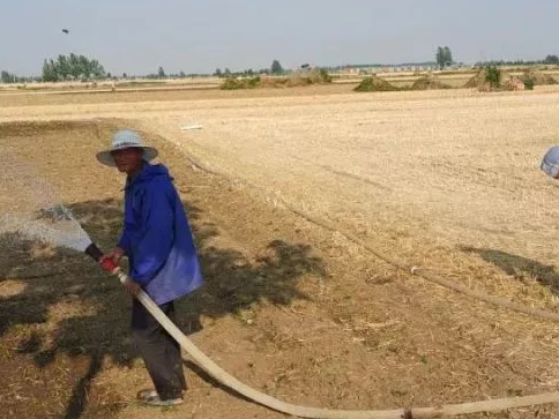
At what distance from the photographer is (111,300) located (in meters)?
8.56

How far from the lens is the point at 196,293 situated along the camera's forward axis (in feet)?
28.7

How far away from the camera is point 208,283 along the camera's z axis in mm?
9148

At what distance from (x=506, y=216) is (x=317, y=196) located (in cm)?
365

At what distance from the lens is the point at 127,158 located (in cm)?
556

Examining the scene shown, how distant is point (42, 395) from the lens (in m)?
6.27

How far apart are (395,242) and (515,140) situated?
14.7m

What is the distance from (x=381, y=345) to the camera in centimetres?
690

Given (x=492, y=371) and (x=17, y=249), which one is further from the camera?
(x=17, y=249)

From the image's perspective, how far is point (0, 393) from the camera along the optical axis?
6336 mm

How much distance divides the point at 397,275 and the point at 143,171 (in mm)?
4260

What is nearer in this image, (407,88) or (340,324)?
(340,324)

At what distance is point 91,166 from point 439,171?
8.86 m

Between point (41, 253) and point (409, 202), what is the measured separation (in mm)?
6613

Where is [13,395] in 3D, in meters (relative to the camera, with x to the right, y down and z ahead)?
(-2.13, 1.49, 6.29)

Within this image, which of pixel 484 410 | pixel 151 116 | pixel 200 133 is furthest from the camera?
pixel 151 116

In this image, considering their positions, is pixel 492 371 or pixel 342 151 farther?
pixel 342 151

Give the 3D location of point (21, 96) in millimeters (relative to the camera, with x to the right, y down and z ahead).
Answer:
(-23825, -10470, 72216)

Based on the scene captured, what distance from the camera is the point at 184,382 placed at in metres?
6.09

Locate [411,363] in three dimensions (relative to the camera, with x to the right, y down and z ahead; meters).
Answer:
(1.11, 1.29, 6.49)

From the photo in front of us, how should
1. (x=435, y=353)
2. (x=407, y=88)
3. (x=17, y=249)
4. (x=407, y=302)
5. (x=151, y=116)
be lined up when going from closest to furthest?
1. (x=435, y=353)
2. (x=407, y=302)
3. (x=17, y=249)
4. (x=151, y=116)
5. (x=407, y=88)

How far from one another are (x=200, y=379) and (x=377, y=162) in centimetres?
1433

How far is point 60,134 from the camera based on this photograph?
29707 mm
